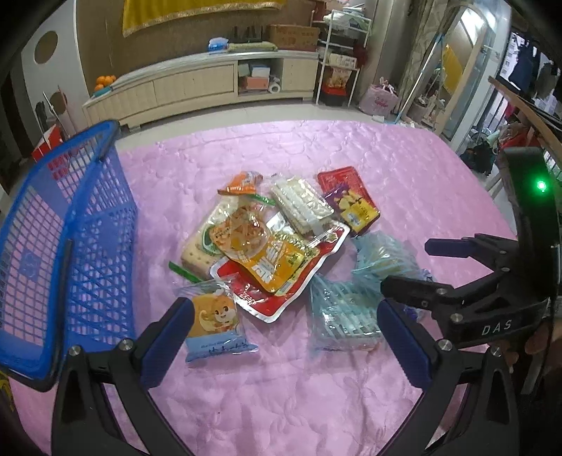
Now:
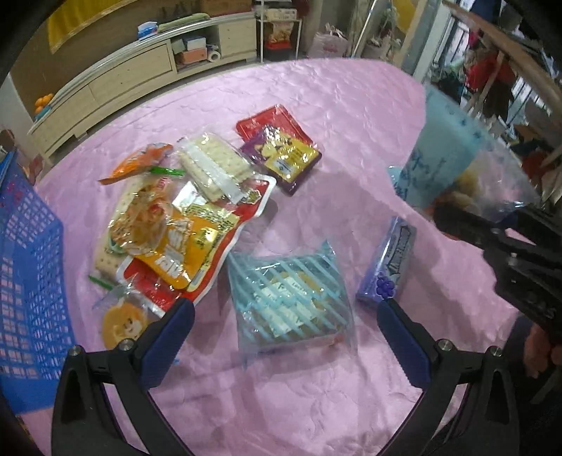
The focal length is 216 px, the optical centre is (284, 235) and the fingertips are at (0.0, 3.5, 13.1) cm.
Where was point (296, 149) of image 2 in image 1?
[363, 208]
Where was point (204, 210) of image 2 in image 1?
[293, 238]
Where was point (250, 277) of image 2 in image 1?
[333, 291]
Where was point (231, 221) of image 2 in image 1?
[314, 251]
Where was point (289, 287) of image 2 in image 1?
[357, 302]
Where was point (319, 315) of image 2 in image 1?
[373, 322]
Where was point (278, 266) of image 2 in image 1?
[352, 287]
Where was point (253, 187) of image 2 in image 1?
[332, 230]
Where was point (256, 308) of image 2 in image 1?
[336, 312]
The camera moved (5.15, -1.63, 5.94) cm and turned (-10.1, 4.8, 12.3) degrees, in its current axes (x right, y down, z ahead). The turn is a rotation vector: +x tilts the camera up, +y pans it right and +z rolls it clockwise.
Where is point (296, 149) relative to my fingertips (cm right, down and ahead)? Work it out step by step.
Same point in image 1: (363, 208)
Lens distortion: too large to triangulate
Depth ≈ 19.1 cm
Right of the camera ≈ 1.1 cm
Down from the camera ≈ -8.1 cm
From the fingertips = (right, down, depth) - fingertips = (1.1, -8.1, 19.1) - (0.0, 3.5, 13.1) = (1.1, -11.6, 6.0) cm
Between the fingers? no
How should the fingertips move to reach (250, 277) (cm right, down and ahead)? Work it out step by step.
Same point in image 1: (333, 291)
Lens distortion: small
With the camera's turn undone = (333, 291) rotated by (10.1, -4.8, -12.3) degrees = (320, 242)
Shift in x = 320 - 250 = 70 px
Pixels from centre = 320 - 284 = 36 px
Depth = (focal length * move right - pixels from centre * move ahead) / shift = (216 * 5.15 - 36 * 5.94) / 70 = (1112.4 - 213.84) / 70 = 898.56 / 70 = 12.8 cm
Right of the camera = (x - centre x) * depth / focal length = (250 - 284) * 12.8 / 216 = -2.0 cm
Down from the camera = (y - centre y) * depth / focal length = (277 - 235) * 12.8 / 216 = 2.5 cm
From the fingertips = (right, down, depth) - fingertips = (-2.0, 2.5, 12.8) - (0.0, 3.5, 13.1) = (-2.0, -1.0, -0.3) cm
Between the fingers? maybe
